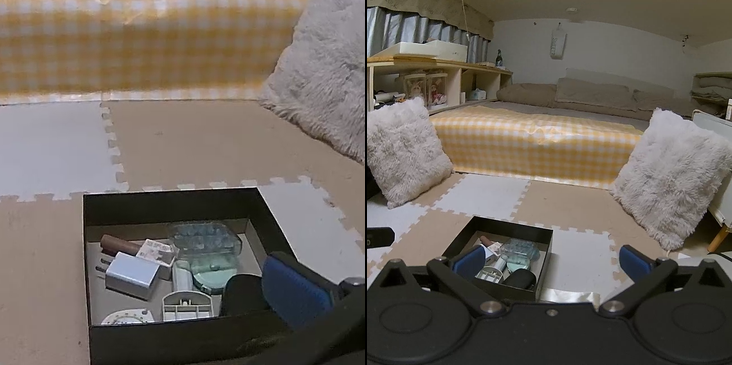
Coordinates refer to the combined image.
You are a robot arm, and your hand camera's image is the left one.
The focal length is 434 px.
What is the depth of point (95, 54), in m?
0.762
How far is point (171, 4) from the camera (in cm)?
72.4
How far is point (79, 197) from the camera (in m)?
0.569
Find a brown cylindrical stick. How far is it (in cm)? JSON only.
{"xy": [121, 245], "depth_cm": 46.3}
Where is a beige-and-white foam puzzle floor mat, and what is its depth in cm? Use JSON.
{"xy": [17, 149], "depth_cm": 66.9}
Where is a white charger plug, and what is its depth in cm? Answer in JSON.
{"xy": [132, 274], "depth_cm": 42.0}
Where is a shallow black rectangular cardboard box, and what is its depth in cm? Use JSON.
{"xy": [179, 343], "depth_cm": 33.3}
